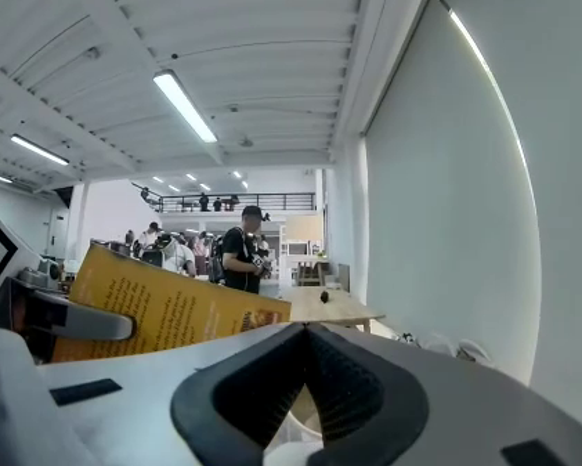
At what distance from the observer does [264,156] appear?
3403 mm

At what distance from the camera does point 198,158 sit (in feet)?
11.44

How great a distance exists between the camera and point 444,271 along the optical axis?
0.95m

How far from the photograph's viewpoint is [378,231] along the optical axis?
1.91 metres

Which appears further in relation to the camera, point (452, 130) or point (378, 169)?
point (378, 169)

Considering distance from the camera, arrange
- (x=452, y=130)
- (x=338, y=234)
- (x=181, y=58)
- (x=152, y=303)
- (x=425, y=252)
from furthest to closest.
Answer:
1. (x=338, y=234)
2. (x=181, y=58)
3. (x=425, y=252)
4. (x=452, y=130)
5. (x=152, y=303)

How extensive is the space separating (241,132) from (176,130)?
973 mm

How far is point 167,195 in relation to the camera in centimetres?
460.1

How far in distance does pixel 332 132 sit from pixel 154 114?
97.04 inches

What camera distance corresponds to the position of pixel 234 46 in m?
1.40

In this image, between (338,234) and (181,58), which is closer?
(181,58)

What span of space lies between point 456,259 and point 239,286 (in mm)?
1474

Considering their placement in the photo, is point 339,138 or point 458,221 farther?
point 339,138

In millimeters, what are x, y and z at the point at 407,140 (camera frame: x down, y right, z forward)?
(-655, 818, 1273)

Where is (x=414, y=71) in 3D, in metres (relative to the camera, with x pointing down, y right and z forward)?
(-1.072, 0.803, 1.027)

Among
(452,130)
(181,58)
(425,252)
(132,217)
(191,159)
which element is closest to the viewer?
(452,130)

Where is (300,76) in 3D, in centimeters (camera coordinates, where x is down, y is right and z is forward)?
(-156.6, 7.6, 179.1)

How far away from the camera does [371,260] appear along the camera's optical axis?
6.940 ft

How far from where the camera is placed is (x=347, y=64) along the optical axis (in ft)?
5.20

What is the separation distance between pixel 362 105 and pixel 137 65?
2.29 meters

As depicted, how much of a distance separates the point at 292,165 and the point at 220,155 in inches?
48.27

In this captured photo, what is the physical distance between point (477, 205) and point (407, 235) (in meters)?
0.68

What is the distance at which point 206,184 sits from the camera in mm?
4571
